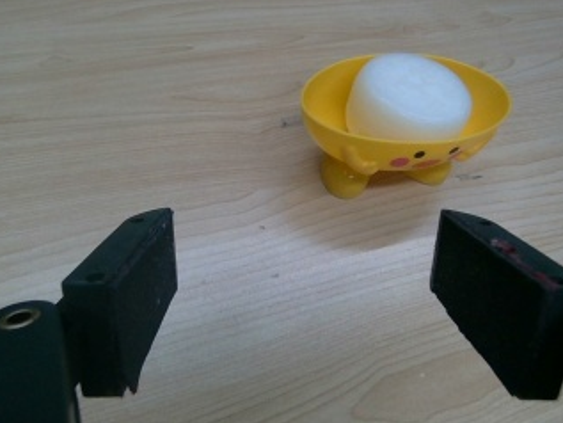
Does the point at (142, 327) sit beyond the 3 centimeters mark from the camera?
Yep.

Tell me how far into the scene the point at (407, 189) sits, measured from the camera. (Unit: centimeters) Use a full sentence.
Looking through the camera, the point at (407, 189) is about 25.3 centimeters away.

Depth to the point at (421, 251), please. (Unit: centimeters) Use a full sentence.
In this image, the depth of the point at (421, 251) is roughly 22.7 centimeters.

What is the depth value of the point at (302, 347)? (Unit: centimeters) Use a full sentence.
The point at (302, 347) appears at a camera distance of 18.7 centimeters.

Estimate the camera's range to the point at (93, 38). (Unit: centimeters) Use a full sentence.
The point at (93, 38) lies at roughly 30.0 centimeters from the camera.

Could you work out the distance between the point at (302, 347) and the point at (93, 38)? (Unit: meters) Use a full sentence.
From the point at (302, 347) to the point at (93, 38) it is 0.283 meters.

